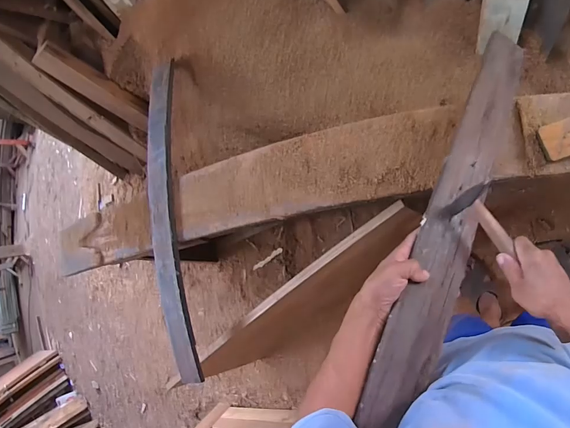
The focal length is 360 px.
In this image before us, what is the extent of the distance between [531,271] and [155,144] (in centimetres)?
101.4

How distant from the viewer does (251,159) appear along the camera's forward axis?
2.916 ft

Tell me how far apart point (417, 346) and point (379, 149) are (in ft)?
1.382

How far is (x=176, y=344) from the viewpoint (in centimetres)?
95.5

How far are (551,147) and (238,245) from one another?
1338 millimetres

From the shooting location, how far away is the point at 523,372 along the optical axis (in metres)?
0.303

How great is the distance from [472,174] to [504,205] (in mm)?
762

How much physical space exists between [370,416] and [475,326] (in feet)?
1.518

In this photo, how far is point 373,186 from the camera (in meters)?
0.729

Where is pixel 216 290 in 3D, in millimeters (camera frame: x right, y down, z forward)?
(-361, 361, 1784)

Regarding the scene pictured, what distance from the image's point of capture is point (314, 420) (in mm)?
381

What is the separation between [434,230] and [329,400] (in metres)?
0.286

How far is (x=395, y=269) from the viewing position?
469mm

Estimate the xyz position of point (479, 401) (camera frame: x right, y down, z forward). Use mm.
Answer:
(187, 191, 290)

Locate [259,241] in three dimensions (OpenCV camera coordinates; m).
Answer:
(-0.112, 0.115, 1.601)

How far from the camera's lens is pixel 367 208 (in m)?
1.377

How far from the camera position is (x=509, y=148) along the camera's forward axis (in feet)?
2.006

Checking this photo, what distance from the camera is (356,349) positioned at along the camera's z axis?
0.451 metres
